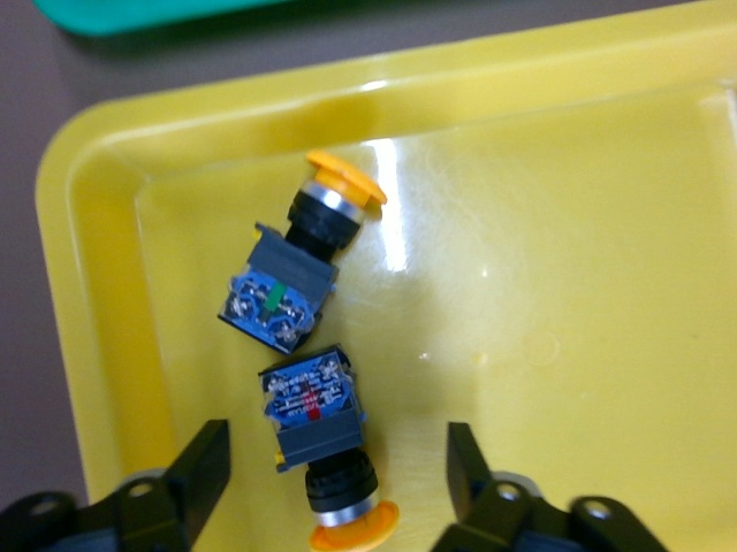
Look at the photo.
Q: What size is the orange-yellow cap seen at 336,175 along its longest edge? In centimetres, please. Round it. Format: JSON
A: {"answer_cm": 4}
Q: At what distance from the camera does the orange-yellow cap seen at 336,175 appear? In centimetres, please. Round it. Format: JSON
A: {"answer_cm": 17}
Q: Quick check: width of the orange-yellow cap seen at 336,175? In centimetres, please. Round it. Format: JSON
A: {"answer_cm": 1}
